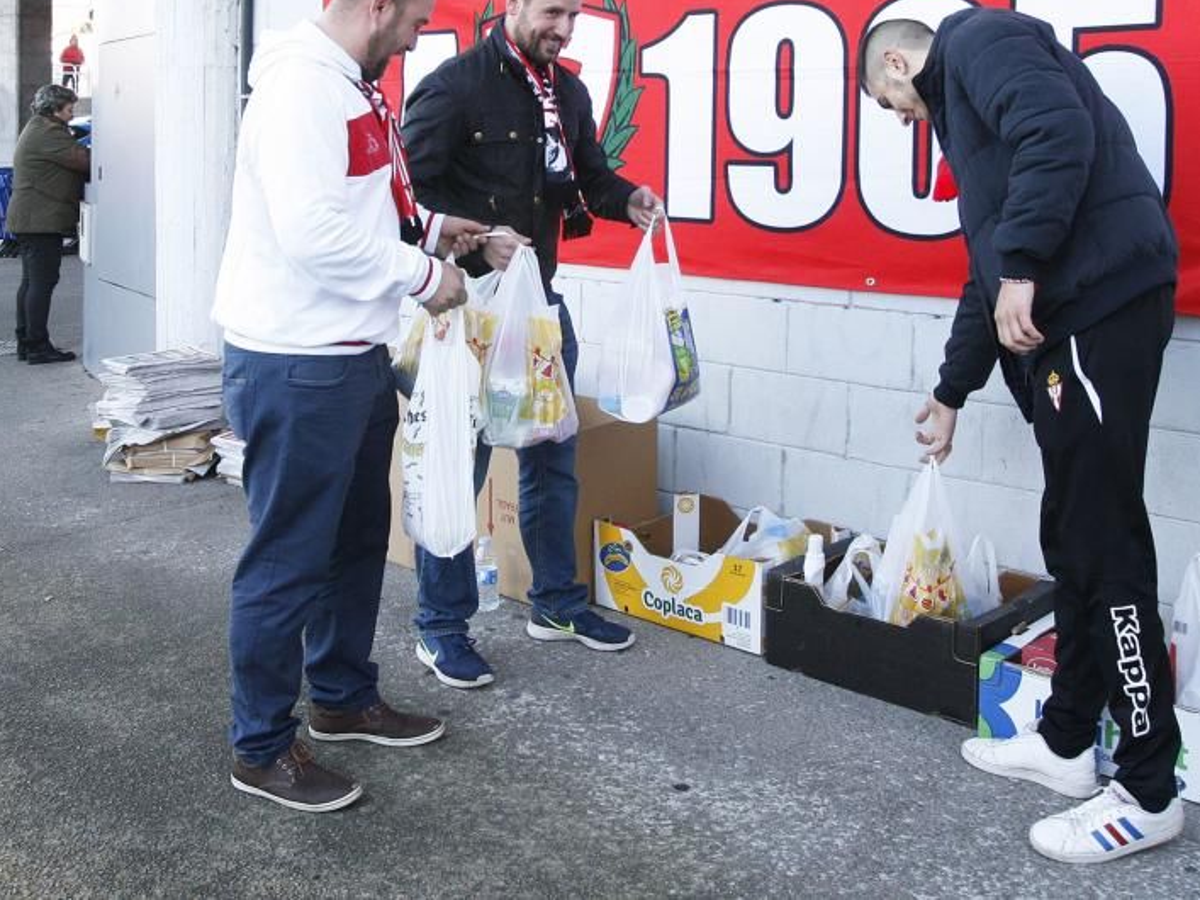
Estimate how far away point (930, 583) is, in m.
3.412
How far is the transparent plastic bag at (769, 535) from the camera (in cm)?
407.0
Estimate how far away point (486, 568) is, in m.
4.285
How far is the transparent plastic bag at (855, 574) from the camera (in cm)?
373.6
